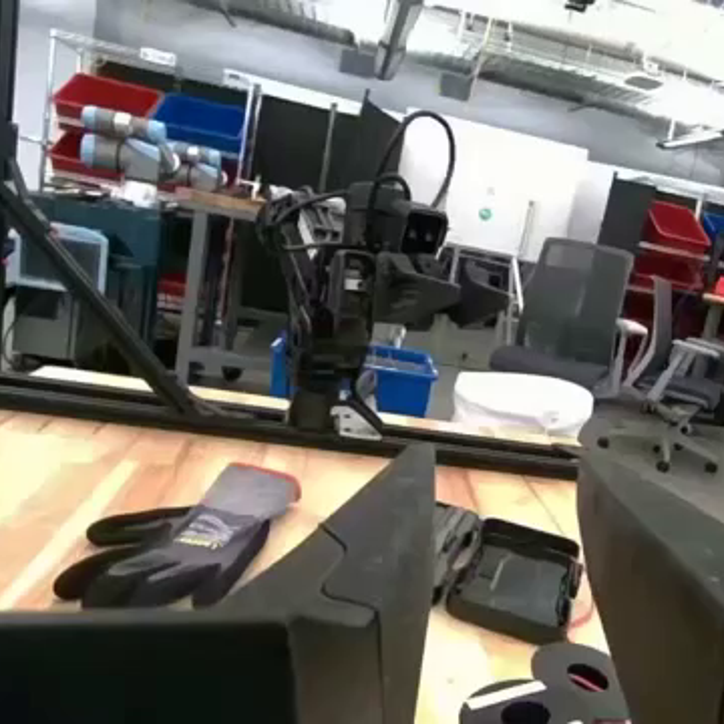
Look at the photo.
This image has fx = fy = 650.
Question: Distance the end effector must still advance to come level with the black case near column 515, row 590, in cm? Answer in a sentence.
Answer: The black case near column 515, row 590 lies ahead of the gripper tips, along the gripper axis, by 33.2 centimeters.

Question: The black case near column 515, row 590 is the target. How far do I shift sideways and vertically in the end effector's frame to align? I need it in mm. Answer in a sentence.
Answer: In the gripper's frame, pointing the fingers straight at the black case near column 515, row 590 calls for a shift of 42 millimeters right and 298 millimeters down.

